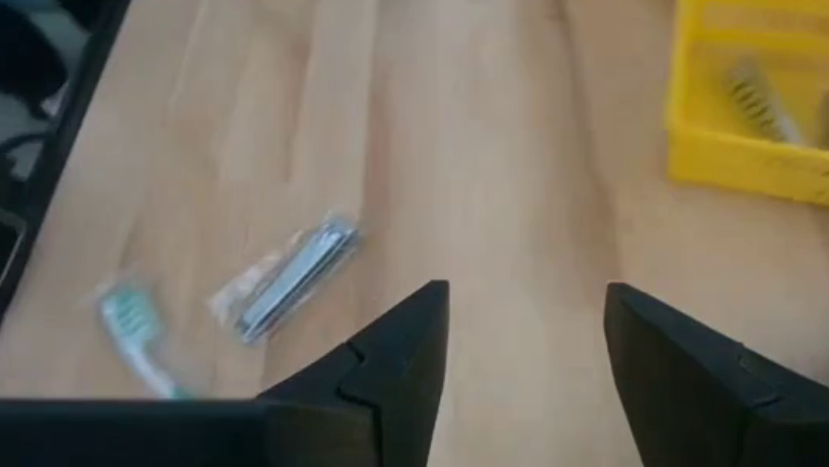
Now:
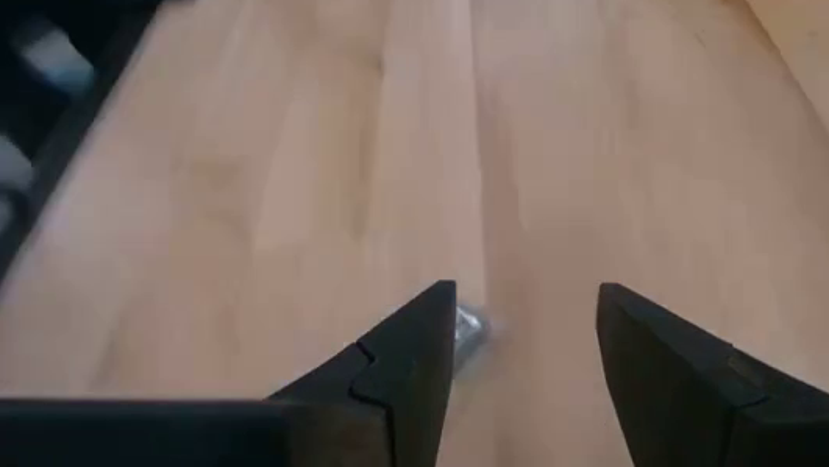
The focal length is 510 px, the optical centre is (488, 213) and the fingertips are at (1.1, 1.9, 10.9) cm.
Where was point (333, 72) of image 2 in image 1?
[272, 56]
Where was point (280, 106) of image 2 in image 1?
[234, 80]
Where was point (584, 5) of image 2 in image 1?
[458, 12]
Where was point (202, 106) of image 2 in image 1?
[177, 75]
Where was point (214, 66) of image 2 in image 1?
[184, 42]
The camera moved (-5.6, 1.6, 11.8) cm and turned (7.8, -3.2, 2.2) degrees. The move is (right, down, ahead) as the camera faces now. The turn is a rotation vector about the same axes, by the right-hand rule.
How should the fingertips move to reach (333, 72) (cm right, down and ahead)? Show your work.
In image 1: (272, 56)
Lens distortion: small
Corrected for the turn = (272, 56) rotated by (-7.8, 3.2, -2.2) degrees = (307, 139)
Disparity in y = 139 − 72 = 67 px
Pixels from centre = 139 − 213 = -74 px
Depth = (focal length × move down − pixels from centre × move ahead) / disparity = (510 × 1.6 − (-74) × 11.8) / 67 = (816 − (-873.2)) / 67 = 1689.2 / 67 = 25.2 cm
Right of the camera = (x − centre x) × depth / focal length = (333 − 488) × 25.2 / 510 = -7.7 cm
Down from the camera = (y − centre y) × depth / focal length = (72 − 213) × 25.2 / 510 = -7.0 cm
Offset = (right, down, depth) − fingertips = (-7.7, -7.0, 25.2) − (1.1, 1.9, 10.9) = (-8.8, -8.9, 14.3) cm
Between the fingers? no
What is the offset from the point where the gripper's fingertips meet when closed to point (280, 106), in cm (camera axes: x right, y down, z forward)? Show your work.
In image 1: (234, 80)
Lens distortion: small
Corrected for the turn = (234, 80) rotated by (-7.8, 3.2, -2.2) degrees = (271, 163)
Disparity in y = 163 − 106 = 57 px
Pixels from centre = 163 − 213 = -50 px
Depth = (focal length × move down − pixels from centre × move ahead) / disparity = (510 × 1.6 − (-50) × 11.8) / 57 = (816 − (-590)) / 57 = 1406 / 57 = 24.7 cm
Right of the camera = (x − centre x) × depth / focal length = (280 − 488) × 24.7 / 510 = -10.1 cm
Down from the camera = (y − centre y) × depth / focal length = (106 − 213) × 24.7 / 510 = -5.2 cm
Offset = (right, down, depth) − fingertips = (-10.1, -5.2, 24.7) − (1.1, 1.9, 10.9) = (-11.2, -7.1, 13.8) cm
Between the fingers? no
